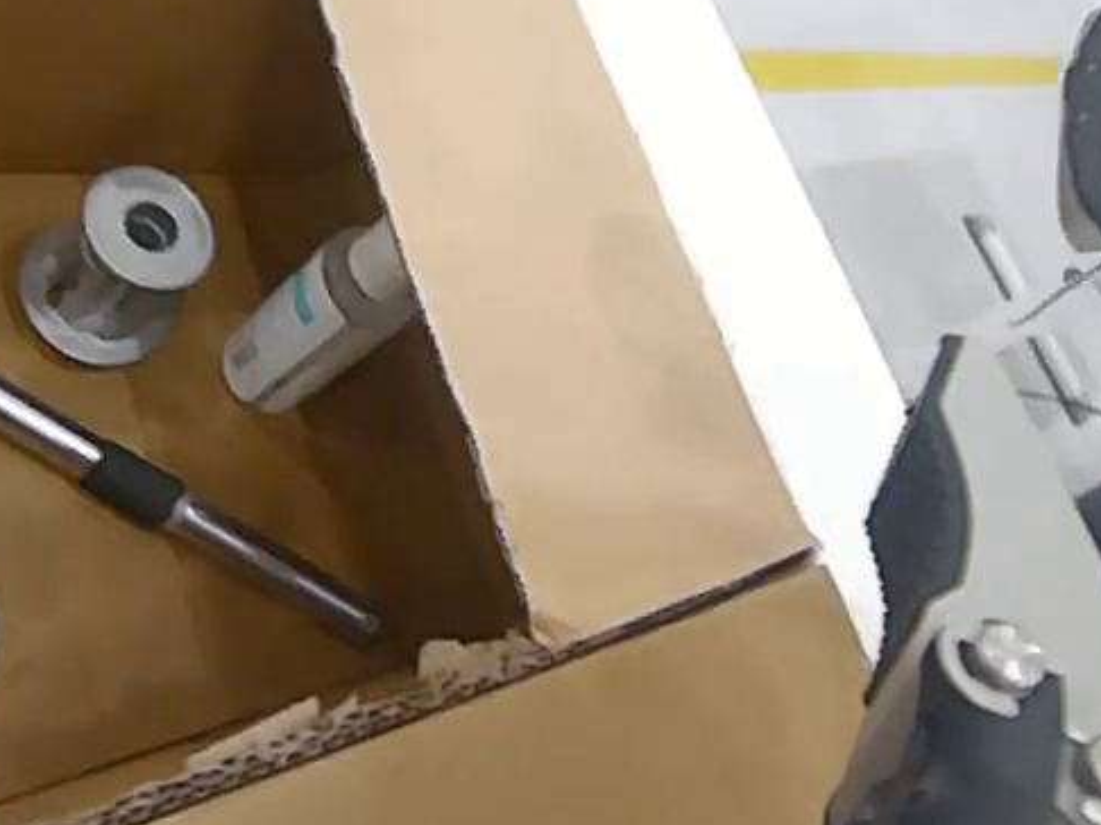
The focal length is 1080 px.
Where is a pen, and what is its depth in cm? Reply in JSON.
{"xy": [184, 511], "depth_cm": 38.6}
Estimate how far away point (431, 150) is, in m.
0.326
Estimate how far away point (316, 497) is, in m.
0.436
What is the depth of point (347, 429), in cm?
43.3
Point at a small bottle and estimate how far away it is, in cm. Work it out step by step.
Position in the image: (302, 320)
Edges: (288, 275), (353, 368)
Size in the image = √((353 - 288)² + (368 - 275)²) = 113 px
True size ≈ 4.1 cm
Depth = focal length × true size / size in the image = 1080 × 4.1 / 113 = 39.2 cm
